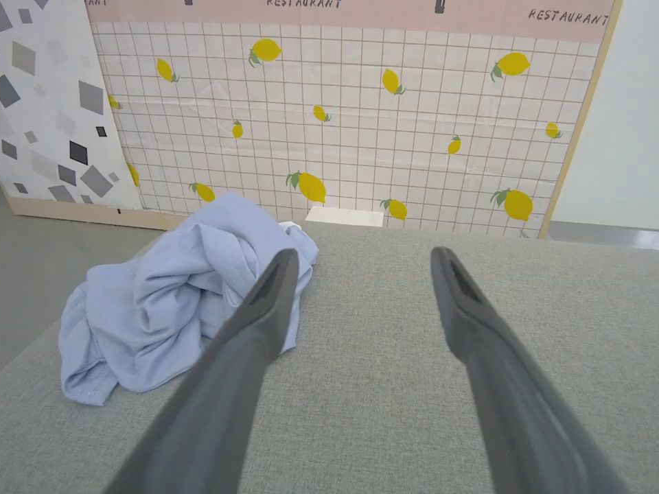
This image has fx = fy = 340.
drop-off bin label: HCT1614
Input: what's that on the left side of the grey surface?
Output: It's a crumpled light blue cloth.
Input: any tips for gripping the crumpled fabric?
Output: pinch a raised fold
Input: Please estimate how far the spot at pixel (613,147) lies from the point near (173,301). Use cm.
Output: 122.3
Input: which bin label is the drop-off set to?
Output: The drop-off bin label is HCT1614.
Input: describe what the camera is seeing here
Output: Two dark gripper fingers over a grey surface with a crumpled light blue cloth on it, and a white grid-patterned backdrop with yellow lemons behind.
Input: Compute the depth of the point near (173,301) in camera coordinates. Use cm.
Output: 26.6
